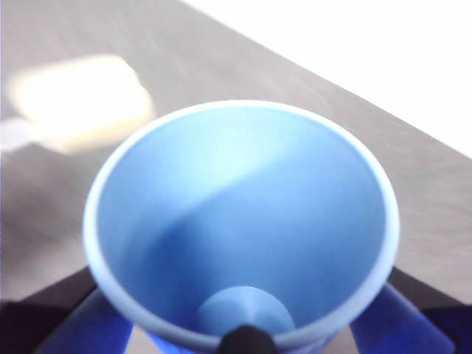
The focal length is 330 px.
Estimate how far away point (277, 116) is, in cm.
10.8
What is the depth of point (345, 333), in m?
0.378
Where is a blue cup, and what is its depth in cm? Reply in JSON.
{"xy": [243, 221], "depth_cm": 13.9}
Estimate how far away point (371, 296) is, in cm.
6.6
